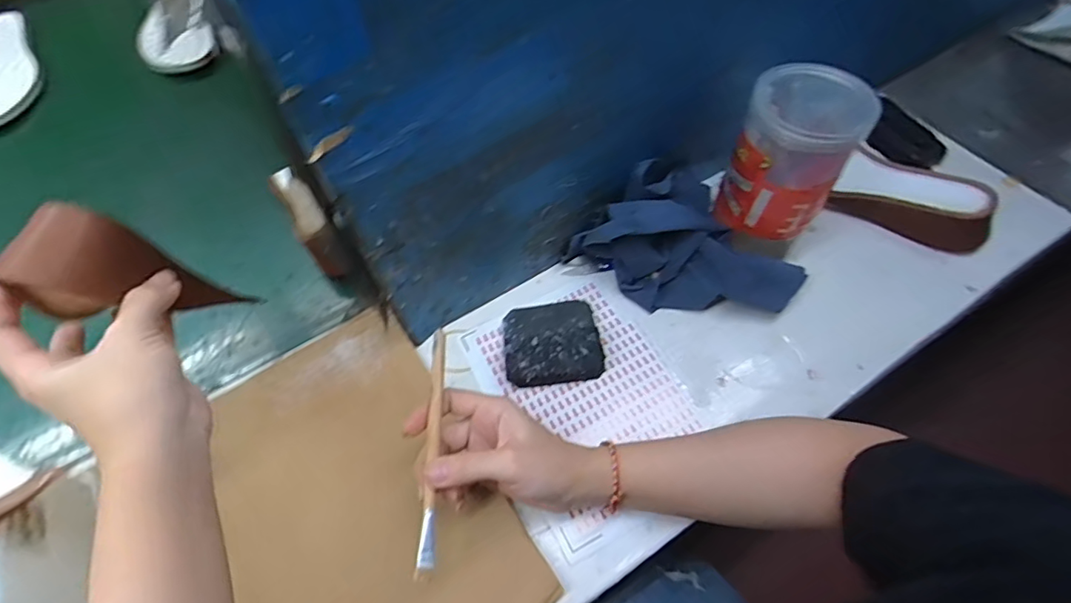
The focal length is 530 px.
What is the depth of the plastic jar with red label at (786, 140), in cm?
43.2
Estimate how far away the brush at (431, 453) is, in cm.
36.1
